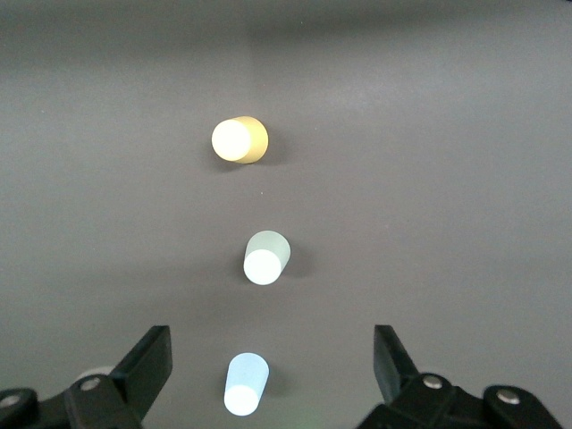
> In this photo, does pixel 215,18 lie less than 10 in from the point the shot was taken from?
No.
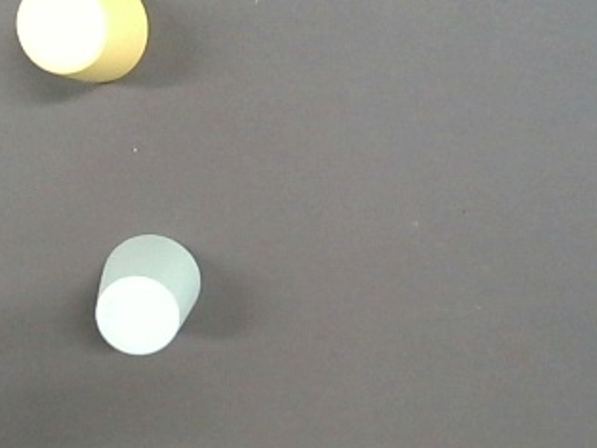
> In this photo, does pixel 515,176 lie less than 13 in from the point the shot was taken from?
No.
